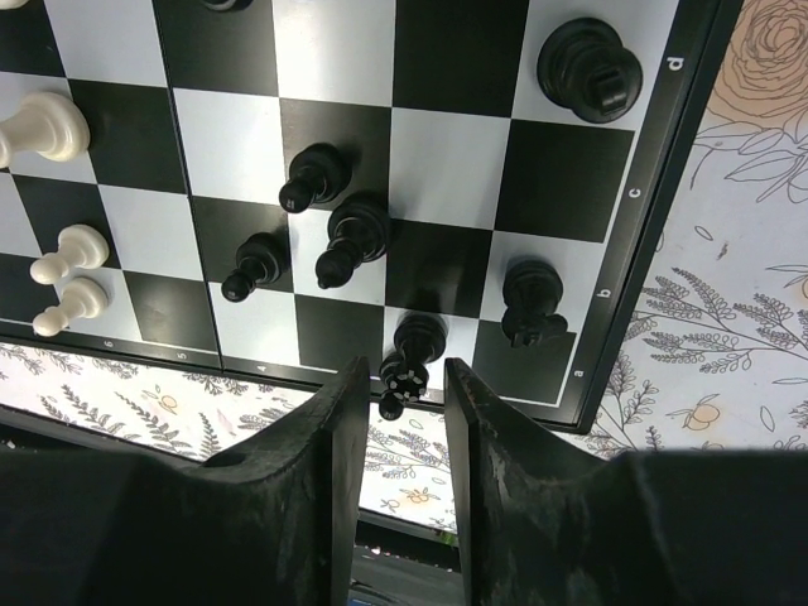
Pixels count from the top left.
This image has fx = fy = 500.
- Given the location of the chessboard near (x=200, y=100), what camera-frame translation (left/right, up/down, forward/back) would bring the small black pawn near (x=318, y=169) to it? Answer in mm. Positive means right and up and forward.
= (-34, 21, 3)
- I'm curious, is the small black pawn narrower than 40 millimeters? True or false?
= True
